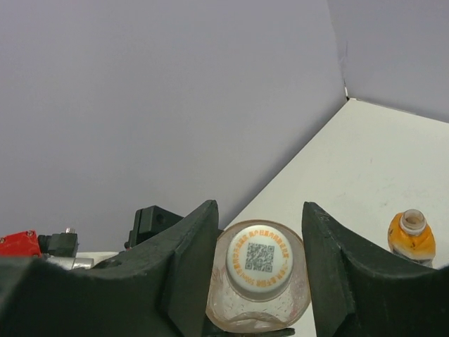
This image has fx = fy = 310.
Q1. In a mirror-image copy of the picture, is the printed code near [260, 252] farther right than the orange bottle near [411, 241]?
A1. yes

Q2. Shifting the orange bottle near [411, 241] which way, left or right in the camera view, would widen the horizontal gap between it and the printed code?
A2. right

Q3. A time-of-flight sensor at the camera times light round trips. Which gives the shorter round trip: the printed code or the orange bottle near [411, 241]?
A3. the printed code

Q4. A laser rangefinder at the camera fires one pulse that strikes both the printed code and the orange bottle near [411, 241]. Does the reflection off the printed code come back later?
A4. no

